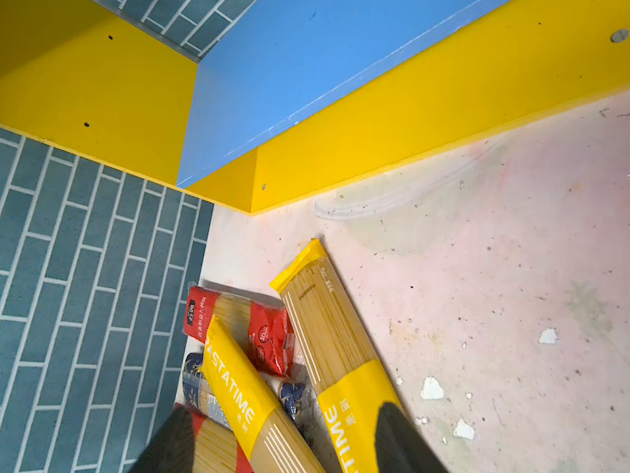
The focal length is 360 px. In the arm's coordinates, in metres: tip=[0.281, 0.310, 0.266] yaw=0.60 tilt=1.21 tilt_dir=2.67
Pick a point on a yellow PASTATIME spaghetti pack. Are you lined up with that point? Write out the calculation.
Yellow PASTATIME spaghetti pack: pixel (352, 384)
Going straight down, the gripper lands at: (572, 423)
Gap right in the picture ~ -0.166 m
Gap up in the picture ~ 0.032 m
Picture right, in the arm's axes = (cos(yaw), sin(yaw)) = (cos(0.60), sin(0.60)) = (0.825, 0.565)
Picture up, in the arm's axes = (-sin(yaw), cos(yaw)) = (-0.565, 0.825)
Move = gap right * picture right + gap up * picture up = -0.166 * (0.825, 0.565) + 0.032 * (-0.565, 0.825) = (-0.155, -0.067) m
New position = tip + move = (0.281, 0.310) + (-0.155, -0.067) = (0.126, 0.243) m
Length of the move = sqrt((-0.155)**2 + (-0.067)**2) = 0.169 m
Lined up (within 0.02 m)? 0.169 >= 0.02, so no
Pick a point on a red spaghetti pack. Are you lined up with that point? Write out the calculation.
Red spaghetti pack: pixel (257, 324)
Going straight down, the gripper lands at: (572, 423)
Gap right in the picture ~ -0.308 m
Gap up in the picture ~ 0.111 m
Picture right, in the arm's axes = (cos(yaw), sin(yaw)) = (cos(0.60), sin(0.60)) = (0.825, 0.565)
Picture up, in the arm's axes = (-sin(yaw), cos(yaw)) = (-0.565, 0.825)
Move = gap right * picture right + gap up * picture up = -0.308 * (0.825, 0.565) + 0.111 * (-0.565, 0.825) = (-0.317, -0.082) m
New position = tip + move = (0.281, 0.310) + (-0.317, -0.082) = (-0.036, 0.228) m
Length of the move = sqrt((-0.317)**2 + (-0.082)**2) = 0.327 m
Lined up (within 0.02 m)? 0.327 >= 0.02, so no
